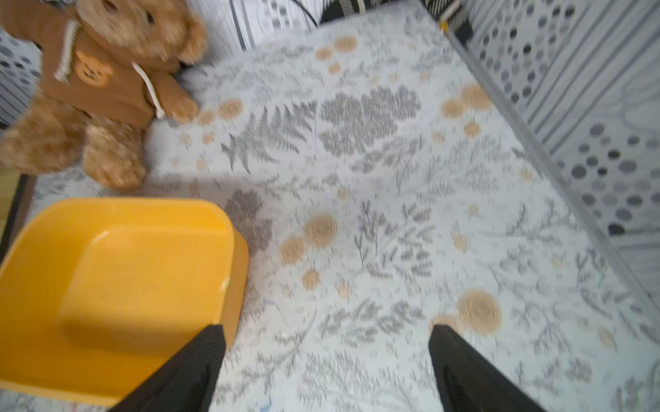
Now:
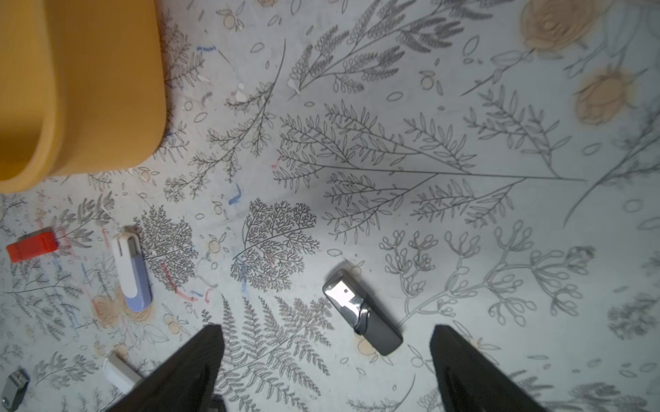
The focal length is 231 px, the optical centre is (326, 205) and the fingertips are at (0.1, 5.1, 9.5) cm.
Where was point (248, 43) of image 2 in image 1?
[294, 306]
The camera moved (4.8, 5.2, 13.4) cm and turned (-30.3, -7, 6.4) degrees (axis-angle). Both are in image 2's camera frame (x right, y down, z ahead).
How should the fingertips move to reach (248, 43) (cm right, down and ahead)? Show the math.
Same point in image 1: (294, 306)
Lens distortion: small, but non-square pixels can throw off triangulation
Depth ≈ 13.8 cm
Right of the camera ≈ -4.7 cm
Down from the camera ≈ -9.0 cm
Offset = (right, down, depth) − fingertips = (-4.7, -9.0, 13.8) − (0.1, 5.1, 9.5) = (-4.8, -14.1, 4.3) cm
Is that point where the fingertips would close? no
